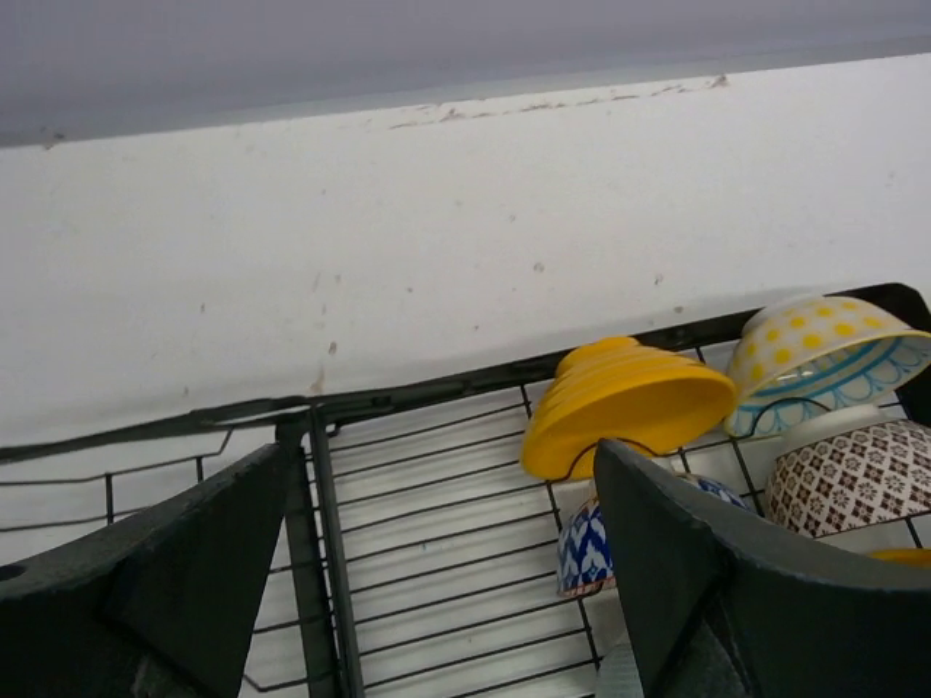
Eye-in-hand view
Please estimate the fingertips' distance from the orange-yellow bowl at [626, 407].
approx. 7.9 inches

